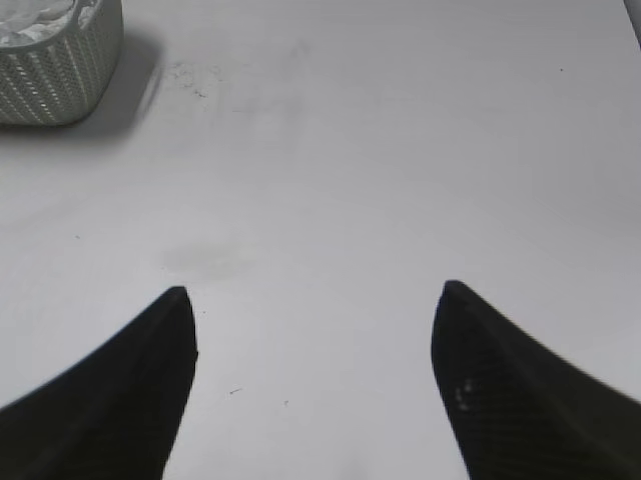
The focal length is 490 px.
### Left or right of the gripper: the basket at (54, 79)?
left

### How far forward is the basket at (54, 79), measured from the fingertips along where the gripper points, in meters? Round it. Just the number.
0.26

